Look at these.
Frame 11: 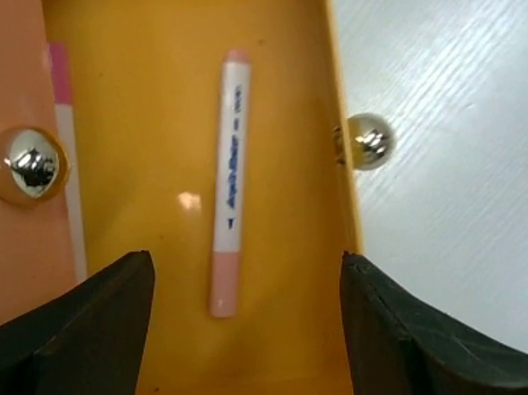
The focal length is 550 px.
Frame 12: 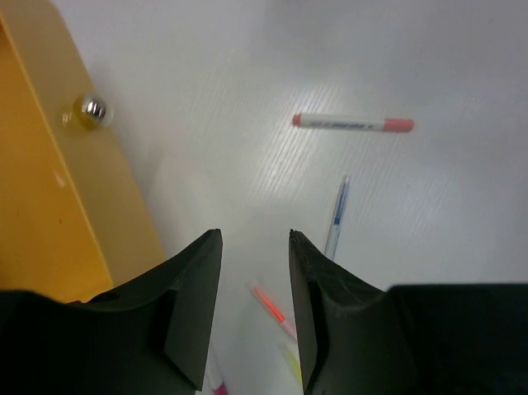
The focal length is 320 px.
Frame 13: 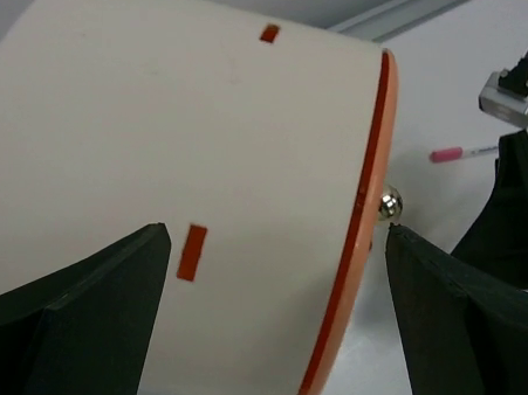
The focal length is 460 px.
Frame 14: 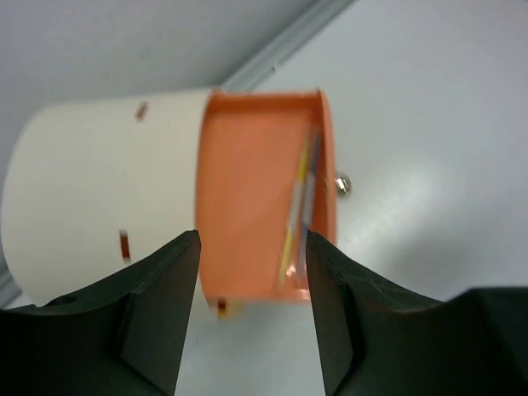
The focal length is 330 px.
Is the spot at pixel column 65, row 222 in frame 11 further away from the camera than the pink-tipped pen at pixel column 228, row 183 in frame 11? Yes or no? no
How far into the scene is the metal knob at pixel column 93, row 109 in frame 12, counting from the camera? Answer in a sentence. In camera coordinates, the metal knob at pixel column 93, row 109 in frame 12 has a depth of 19.8 cm.
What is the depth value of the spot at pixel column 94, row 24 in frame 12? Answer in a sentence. The distance from the camera to the spot at pixel column 94, row 24 in frame 12 is 34.4 cm.
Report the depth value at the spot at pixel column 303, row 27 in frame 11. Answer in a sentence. The depth at the spot at pixel column 303, row 27 in frame 11 is 25.3 cm.
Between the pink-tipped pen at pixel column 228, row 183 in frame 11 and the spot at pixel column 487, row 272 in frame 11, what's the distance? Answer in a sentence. Going straight from the pink-tipped pen at pixel column 228, row 183 in frame 11 to the spot at pixel column 487, row 272 in frame 11 covers 19.1 cm.
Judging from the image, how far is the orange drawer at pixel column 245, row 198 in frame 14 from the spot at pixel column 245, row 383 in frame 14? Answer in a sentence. Going straight from the orange drawer at pixel column 245, row 198 in frame 14 to the spot at pixel column 245, row 383 in frame 14 covers 27.3 cm.
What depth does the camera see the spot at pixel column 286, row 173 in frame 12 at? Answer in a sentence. The depth at the spot at pixel column 286, row 173 in frame 12 is 33.8 cm.
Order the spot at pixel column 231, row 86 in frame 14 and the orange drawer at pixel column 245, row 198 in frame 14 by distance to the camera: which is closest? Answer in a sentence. Looking at the spot at pixel column 231, row 86 in frame 14 and the orange drawer at pixel column 245, row 198 in frame 14, what sits nearer the lens is the orange drawer at pixel column 245, row 198 in frame 14.
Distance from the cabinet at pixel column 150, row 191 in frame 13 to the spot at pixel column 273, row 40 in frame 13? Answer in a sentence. The spot at pixel column 273, row 40 in frame 13 and the cabinet at pixel column 150, row 191 in frame 13 sit about 9.2 cm from each other.
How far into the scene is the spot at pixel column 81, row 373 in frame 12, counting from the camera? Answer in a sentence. The spot at pixel column 81, row 373 in frame 12 lies at roughly 4.5 cm from the camera.
